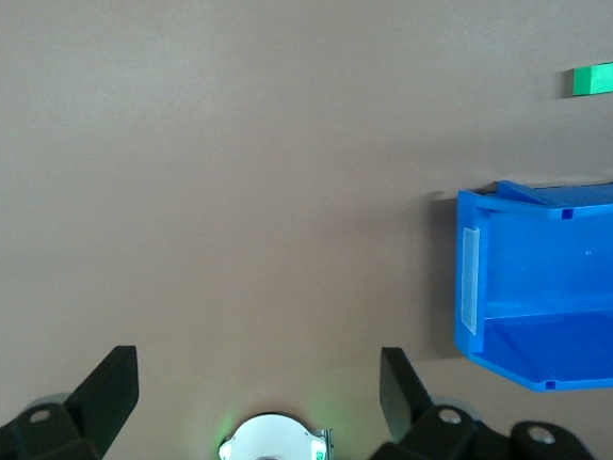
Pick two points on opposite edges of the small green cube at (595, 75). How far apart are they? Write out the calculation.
Physical size ≈ 3.7 cm
Edge pixels: (594, 65), (598, 93)
Size in the image = √((598 − 594)² + (93 − 65)²) = 28 px
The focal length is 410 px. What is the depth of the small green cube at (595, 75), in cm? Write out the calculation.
Depth = focal length × physical size ÷ size in the image = 410 × 3.7 ÷ 28 = 54.2 cm
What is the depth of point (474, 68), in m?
0.554
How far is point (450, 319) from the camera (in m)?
0.653
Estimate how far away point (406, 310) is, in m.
0.650
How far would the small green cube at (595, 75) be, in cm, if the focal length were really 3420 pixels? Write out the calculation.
Depth = focal length × physical size ÷ size in the image = 3420 × 3.7 ÷ 28 = 451.9 cm
